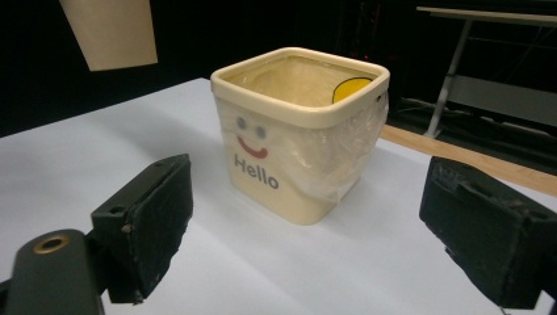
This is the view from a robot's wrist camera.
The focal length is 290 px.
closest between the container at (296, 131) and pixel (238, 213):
container at (296, 131)
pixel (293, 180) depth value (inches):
11
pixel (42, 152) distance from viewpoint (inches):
18
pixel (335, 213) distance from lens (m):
0.34
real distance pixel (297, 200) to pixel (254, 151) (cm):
7
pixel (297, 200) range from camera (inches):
12
